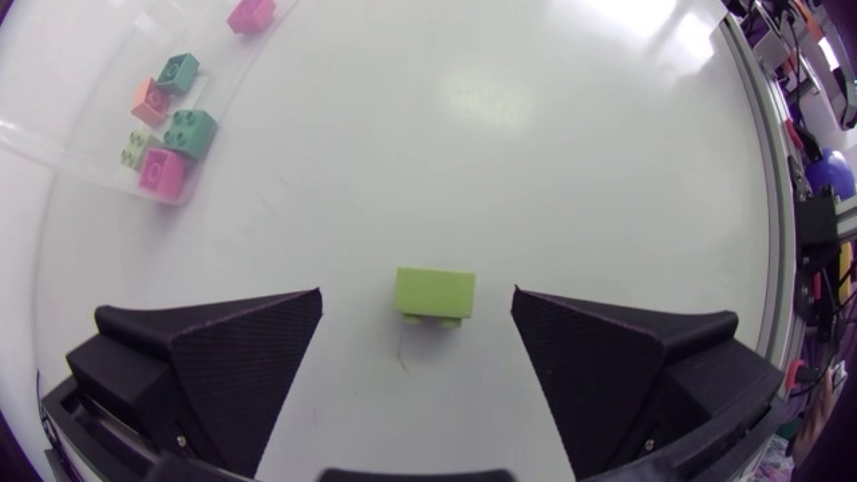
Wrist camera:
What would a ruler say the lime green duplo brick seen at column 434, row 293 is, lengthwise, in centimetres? Around 3.2 centimetres
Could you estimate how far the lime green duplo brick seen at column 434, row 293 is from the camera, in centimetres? Around 12.0 centimetres
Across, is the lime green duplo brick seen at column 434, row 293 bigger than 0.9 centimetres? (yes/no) Yes
